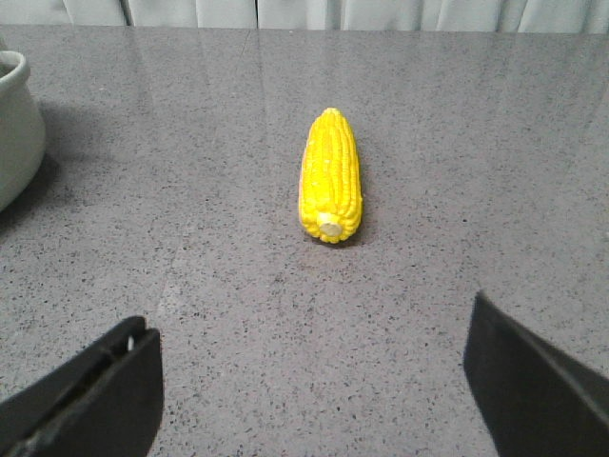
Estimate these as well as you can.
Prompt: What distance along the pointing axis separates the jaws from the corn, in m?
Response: 0.243 meters.

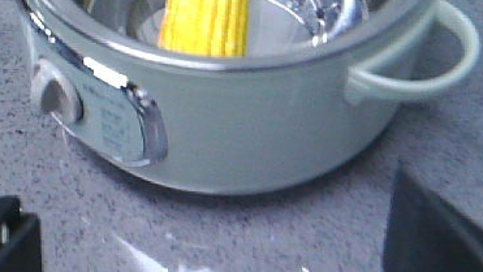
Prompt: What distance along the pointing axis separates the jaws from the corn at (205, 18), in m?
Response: 0.249 meters.

